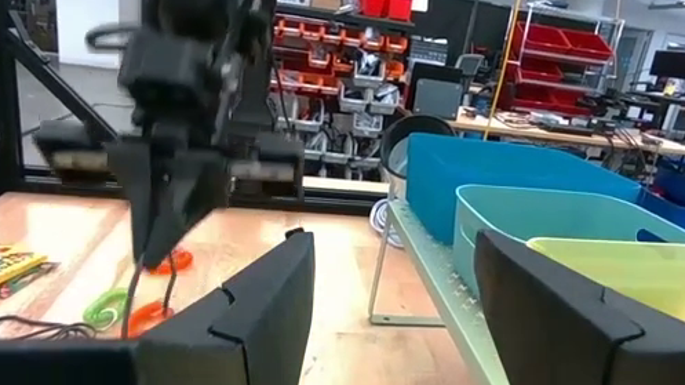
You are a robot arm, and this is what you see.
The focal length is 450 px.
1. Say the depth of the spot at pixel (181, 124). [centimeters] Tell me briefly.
Looks like 30.6 centimeters.
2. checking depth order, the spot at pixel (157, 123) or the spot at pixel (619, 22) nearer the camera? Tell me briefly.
the spot at pixel (157, 123)
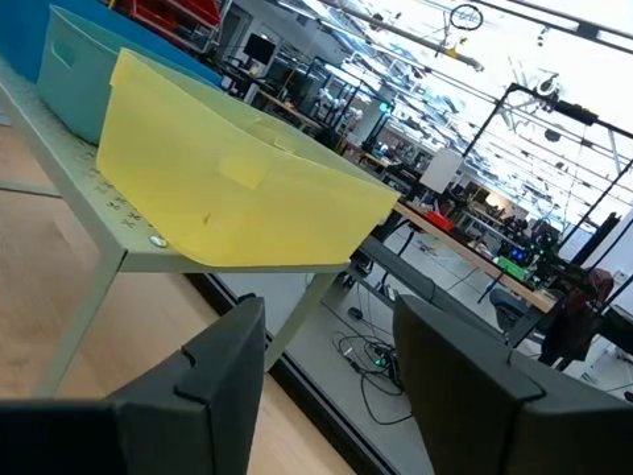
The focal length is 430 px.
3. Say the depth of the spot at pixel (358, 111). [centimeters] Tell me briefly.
Looks like 416.6 centimeters.
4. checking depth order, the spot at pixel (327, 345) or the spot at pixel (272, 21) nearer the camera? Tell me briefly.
the spot at pixel (327, 345)
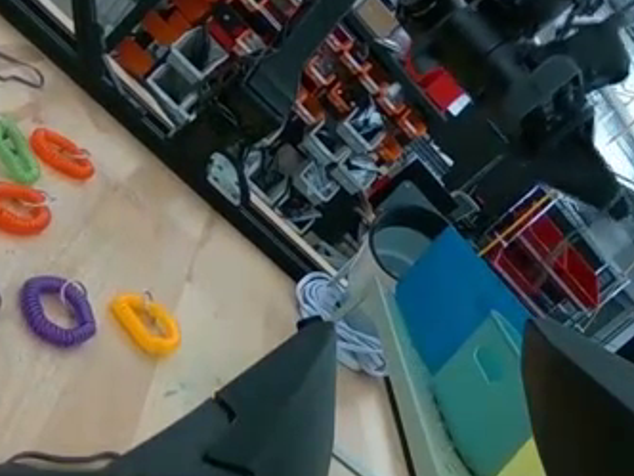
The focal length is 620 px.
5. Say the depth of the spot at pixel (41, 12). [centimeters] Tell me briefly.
Looks like 70.3 centimeters.
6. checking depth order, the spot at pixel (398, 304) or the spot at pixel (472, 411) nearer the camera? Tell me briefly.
the spot at pixel (472, 411)
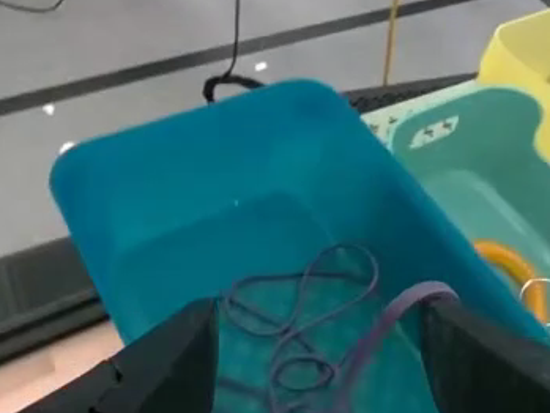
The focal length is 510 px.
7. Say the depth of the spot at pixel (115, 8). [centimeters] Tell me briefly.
Looks like 189.4 centimeters.
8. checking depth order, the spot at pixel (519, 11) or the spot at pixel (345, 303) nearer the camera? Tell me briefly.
the spot at pixel (345, 303)
